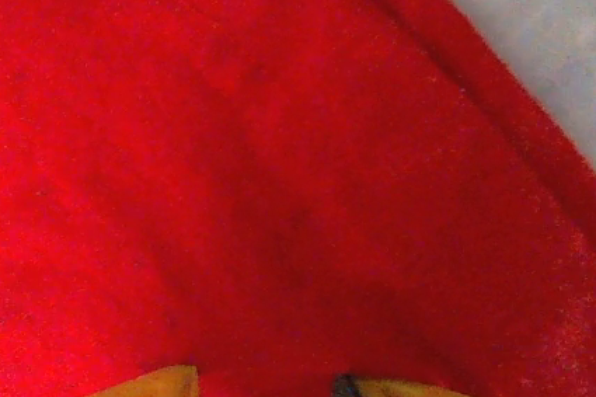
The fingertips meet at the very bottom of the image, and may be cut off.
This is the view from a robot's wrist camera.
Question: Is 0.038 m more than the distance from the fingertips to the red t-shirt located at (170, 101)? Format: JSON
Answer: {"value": false}

